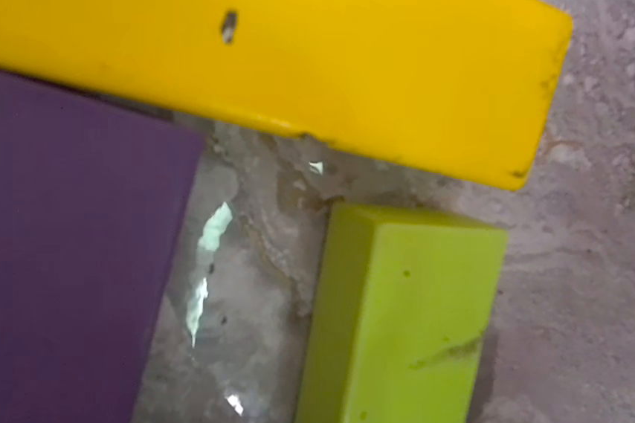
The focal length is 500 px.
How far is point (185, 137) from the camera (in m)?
0.063
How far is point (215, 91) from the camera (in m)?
0.063
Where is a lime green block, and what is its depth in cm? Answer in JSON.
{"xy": [411, 267], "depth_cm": 8.3}
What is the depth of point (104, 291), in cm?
6.4
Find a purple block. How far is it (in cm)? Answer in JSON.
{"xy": [65, 175], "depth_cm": 5.9}
